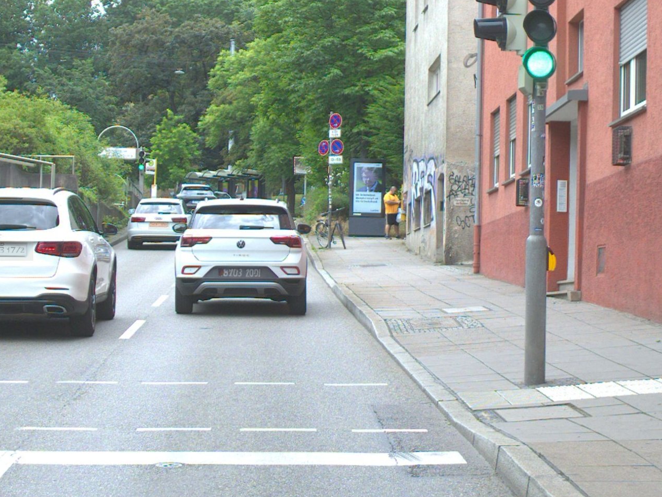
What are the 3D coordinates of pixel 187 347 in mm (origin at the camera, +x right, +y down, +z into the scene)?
(-1462, 1004, 18155)

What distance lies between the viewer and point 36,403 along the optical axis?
1315cm

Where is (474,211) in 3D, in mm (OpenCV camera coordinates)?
(3020, -773, 37729)

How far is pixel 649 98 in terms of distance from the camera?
20.1 metres

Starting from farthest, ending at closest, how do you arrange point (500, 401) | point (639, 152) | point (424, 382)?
point (639, 152) → point (424, 382) → point (500, 401)

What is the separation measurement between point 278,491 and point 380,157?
166 feet

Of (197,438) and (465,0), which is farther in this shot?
(465,0)

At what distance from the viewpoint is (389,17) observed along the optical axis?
6013cm

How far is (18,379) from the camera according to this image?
14863 millimetres

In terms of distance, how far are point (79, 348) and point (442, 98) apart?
25212mm

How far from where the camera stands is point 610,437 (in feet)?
34.4

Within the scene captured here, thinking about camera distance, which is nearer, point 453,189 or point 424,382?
point 424,382

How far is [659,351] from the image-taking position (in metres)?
15.9

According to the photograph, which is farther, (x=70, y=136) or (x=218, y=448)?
(x=70, y=136)

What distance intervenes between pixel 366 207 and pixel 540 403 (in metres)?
46.9

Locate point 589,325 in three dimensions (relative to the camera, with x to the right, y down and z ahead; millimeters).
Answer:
(2721, 805, 18854)

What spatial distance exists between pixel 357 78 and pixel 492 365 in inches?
1772

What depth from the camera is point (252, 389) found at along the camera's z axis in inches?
563

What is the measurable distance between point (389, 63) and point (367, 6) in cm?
296

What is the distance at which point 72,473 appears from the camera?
979cm

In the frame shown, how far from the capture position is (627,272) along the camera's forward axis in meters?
20.5

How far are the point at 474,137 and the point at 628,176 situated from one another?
688 inches

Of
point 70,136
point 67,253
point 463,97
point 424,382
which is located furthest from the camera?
point 70,136
